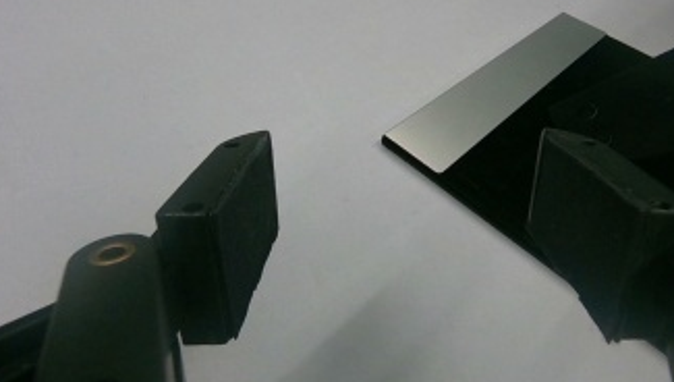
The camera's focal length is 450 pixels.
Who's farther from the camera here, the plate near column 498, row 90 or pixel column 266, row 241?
Between the plate near column 498, row 90 and pixel column 266, row 241, the greater distance from the camera belongs to the plate near column 498, row 90.
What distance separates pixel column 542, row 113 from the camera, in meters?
Pixel column 542, row 113 lies at roughly 0.199 m from the camera.
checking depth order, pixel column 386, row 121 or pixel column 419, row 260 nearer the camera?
Comparing pixel column 386, row 121 and pixel column 419, row 260, the smaller distance from the camera belongs to pixel column 419, row 260.
